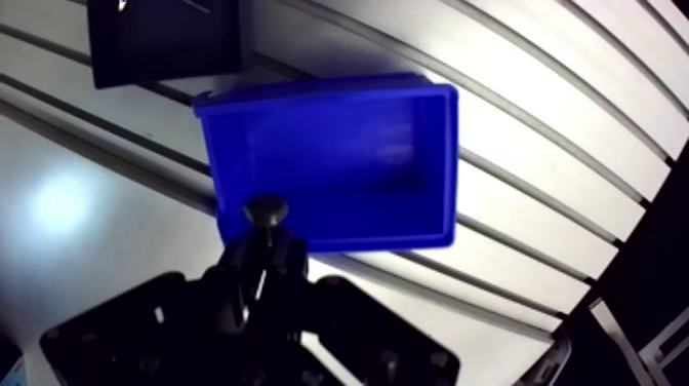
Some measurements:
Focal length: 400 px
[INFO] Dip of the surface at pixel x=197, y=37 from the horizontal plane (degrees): 1
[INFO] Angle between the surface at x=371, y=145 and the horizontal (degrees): 2
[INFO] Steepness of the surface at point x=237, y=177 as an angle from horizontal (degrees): 66
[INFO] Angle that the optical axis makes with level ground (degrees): 66
